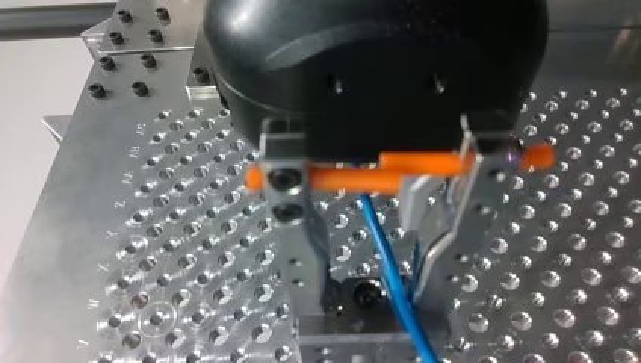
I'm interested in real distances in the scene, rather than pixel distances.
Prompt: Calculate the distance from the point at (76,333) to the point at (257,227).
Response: 9.8 centimeters.

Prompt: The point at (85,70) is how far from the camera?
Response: 39.6 centimeters.

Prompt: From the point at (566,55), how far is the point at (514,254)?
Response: 17.5 centimeters.

